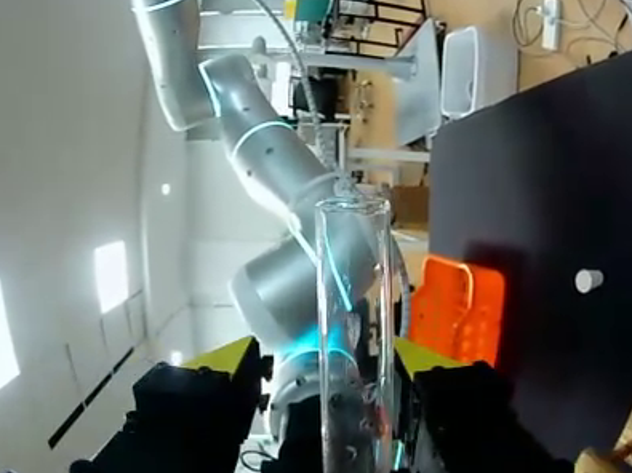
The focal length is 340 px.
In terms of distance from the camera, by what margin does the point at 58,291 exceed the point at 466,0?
0.40 meters
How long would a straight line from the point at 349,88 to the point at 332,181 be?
4.64 meters
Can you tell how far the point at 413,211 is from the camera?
2.24 meters
